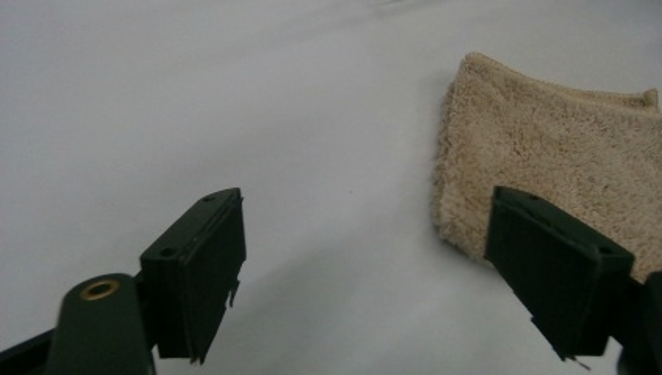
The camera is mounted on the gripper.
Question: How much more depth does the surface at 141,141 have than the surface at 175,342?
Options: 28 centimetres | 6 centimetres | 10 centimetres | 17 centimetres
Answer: 10 centimetres

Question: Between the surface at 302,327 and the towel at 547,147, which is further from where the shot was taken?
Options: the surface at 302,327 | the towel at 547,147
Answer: the towel at 547,147

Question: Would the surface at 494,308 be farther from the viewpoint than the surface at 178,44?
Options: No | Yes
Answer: No

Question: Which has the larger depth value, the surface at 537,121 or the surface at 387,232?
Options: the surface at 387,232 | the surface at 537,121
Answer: the surface at 537,121

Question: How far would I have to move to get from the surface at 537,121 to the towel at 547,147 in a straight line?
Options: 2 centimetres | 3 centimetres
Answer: 2 centimetres

